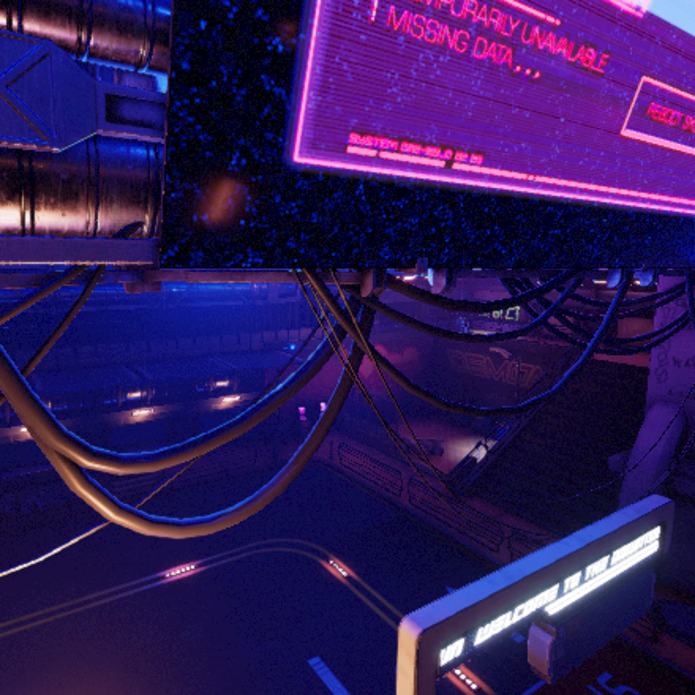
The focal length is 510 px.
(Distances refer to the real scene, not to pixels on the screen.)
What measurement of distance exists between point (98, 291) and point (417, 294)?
20.9 m

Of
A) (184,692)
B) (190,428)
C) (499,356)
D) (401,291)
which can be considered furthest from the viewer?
(499,356)

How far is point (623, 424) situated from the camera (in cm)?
2449

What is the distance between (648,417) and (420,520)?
9558mm

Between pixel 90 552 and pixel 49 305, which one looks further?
pixel 49 305

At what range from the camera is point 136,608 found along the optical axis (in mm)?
15879

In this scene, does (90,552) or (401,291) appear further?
(90,552)

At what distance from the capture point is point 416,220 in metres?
5.30

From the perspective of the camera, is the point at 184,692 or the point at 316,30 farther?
the point at 184,692

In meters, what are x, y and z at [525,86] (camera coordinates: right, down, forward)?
(1.83, -2.72, 5.32)

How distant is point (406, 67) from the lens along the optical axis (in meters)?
4.43

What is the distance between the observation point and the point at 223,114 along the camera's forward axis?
371 centimetres

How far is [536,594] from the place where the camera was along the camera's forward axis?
6146 mm

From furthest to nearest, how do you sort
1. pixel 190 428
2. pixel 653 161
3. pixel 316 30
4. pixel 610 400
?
pixel 190 428, pixel 610 400, pixel 653 161, pixel 316 30

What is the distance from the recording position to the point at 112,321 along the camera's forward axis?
81.3 feet

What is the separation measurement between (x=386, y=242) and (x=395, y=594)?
50.1 ft

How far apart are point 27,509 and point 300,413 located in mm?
15595

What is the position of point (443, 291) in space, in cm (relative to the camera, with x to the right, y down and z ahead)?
(111, -67, 605)

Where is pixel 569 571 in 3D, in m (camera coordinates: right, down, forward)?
(2.70, 2.73, 6.48)

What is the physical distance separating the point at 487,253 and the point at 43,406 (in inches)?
198

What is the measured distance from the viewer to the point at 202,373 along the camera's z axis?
23.3 meters

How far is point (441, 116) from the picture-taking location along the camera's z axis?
4.88 metres

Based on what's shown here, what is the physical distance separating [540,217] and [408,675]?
5350 millimetres
